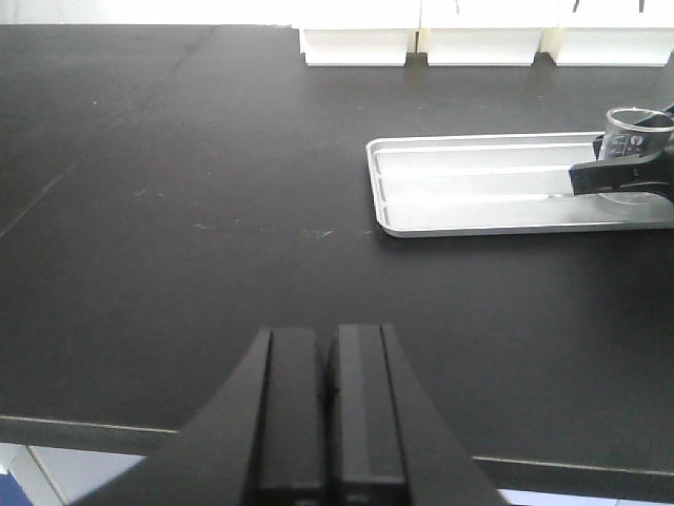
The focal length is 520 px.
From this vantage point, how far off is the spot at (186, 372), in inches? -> 11.1 inches or so.
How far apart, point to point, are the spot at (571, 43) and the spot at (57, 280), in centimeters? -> My estimate is 60.3 centimeters.
